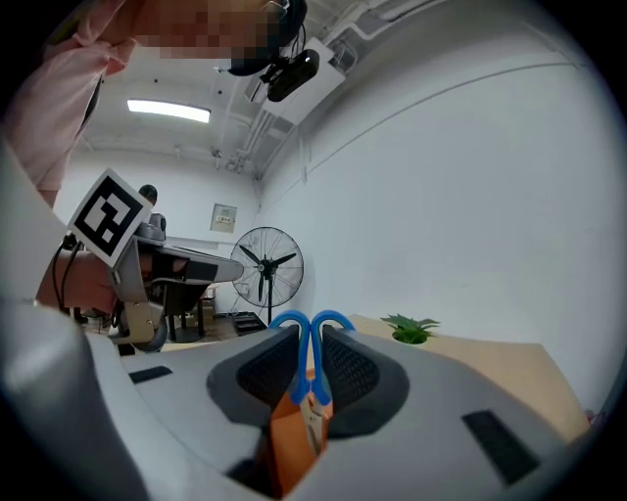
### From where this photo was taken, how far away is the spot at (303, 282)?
136 centimeters

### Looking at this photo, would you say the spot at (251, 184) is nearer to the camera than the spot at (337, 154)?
nope

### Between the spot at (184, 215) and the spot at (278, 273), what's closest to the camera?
the spot at (278, 273)

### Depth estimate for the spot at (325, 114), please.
143 centimeters

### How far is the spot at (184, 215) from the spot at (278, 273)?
220 centimeters

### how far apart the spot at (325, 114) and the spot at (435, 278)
205 centimeters

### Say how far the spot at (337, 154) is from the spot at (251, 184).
225 centimeters

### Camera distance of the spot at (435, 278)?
56 centimeters

